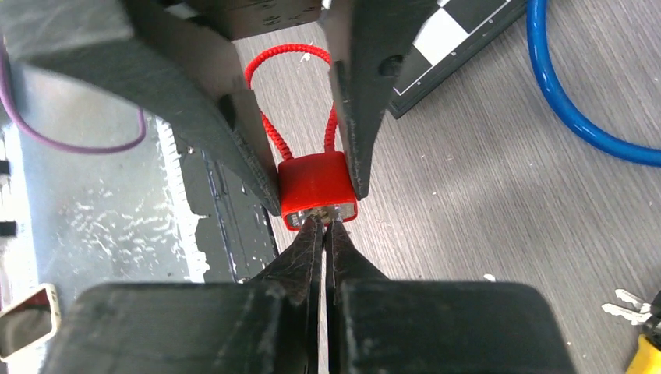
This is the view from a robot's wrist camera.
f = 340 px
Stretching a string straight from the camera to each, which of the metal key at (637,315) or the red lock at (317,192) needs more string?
the metal key

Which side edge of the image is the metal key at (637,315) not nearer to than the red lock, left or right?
left

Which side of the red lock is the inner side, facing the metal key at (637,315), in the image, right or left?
right

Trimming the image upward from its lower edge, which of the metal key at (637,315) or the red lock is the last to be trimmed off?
the red lock

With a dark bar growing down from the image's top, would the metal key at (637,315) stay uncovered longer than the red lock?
yes

